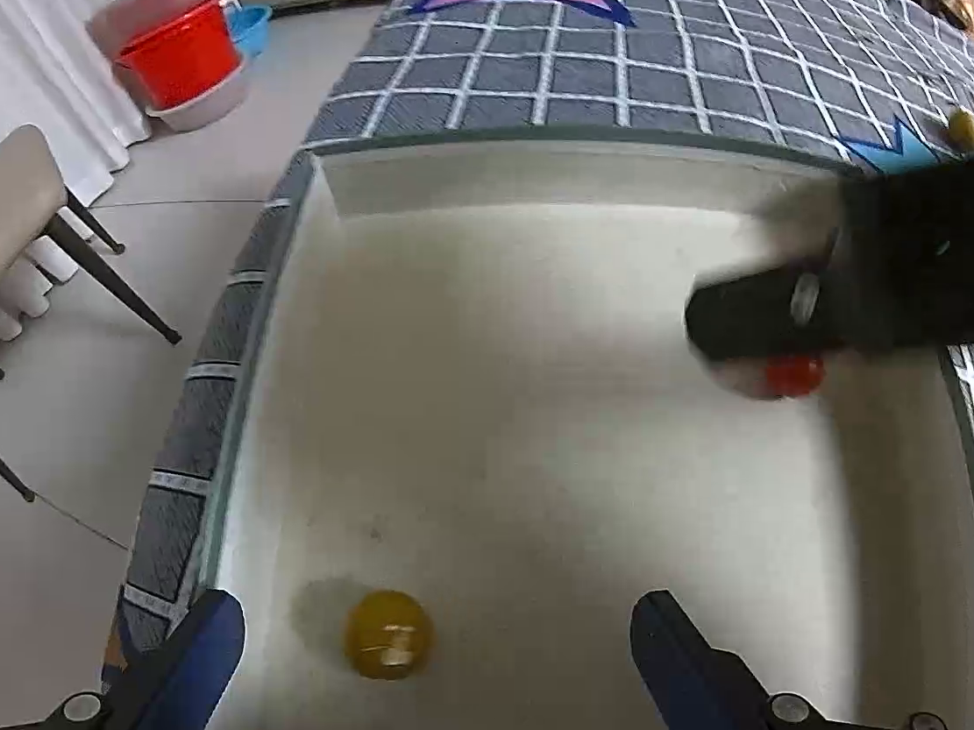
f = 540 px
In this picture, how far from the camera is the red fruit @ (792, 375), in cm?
The depth is 12.9 centimetres.
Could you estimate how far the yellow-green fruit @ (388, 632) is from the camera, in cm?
That's 12.2 centimetres.
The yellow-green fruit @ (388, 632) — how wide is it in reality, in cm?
Around 2.2 centimetres across.
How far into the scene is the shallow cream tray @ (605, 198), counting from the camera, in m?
Estimated at 0.181 metres.
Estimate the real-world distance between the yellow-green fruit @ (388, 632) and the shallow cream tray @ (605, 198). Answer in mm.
I'd say 166 millimetres.
